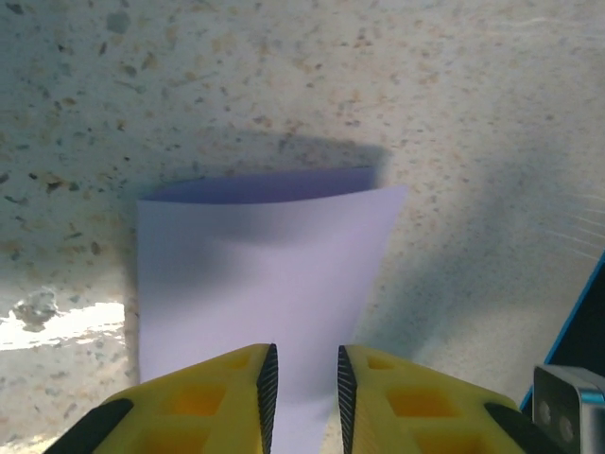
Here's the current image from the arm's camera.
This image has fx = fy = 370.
> Shift needed to aim at the paper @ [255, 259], excluding any forward motion?
left 2 cm and up 0 cm
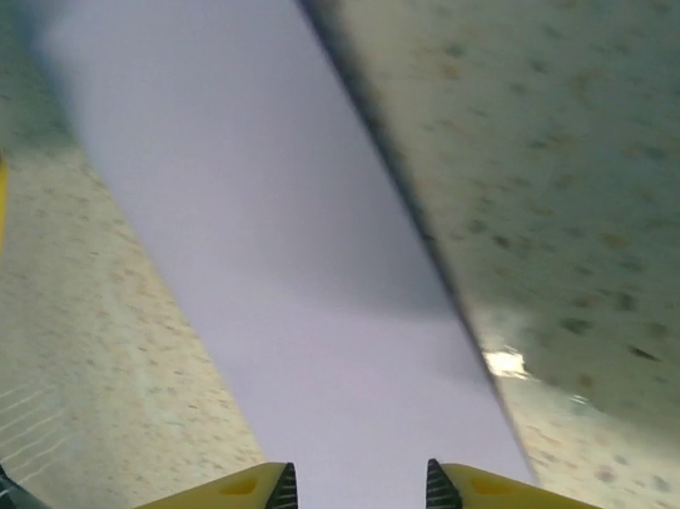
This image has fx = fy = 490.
> Shift needed to aim at the paper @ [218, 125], excluding any forward motion?
(A) left 4 cm and up 6 cm
(B) left 4 cm and down 6 cm
(C) right 4 cm and up 6 cm
(D) right 4 cm and down 6 cm
A
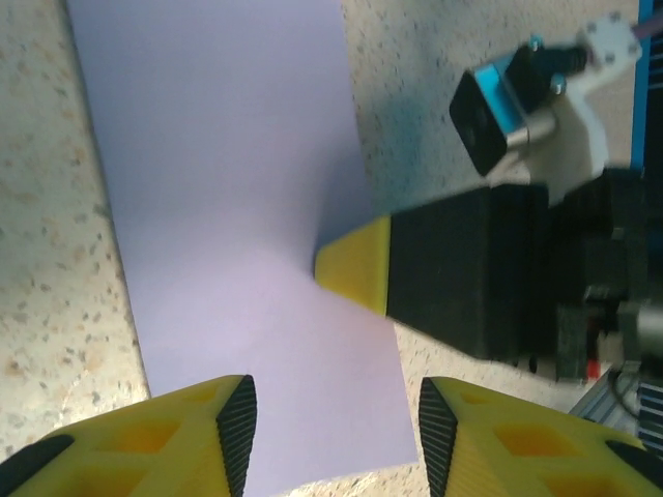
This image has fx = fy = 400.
> Shift needed to aim at the paper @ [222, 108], excluding any forward motion?
(A) left 4 cm and up 5 cm
(B) left 4 cm and down 5 cm
(C) right 4 cm and down 5 cm
(D) right 4 cm and up 5 cm
A
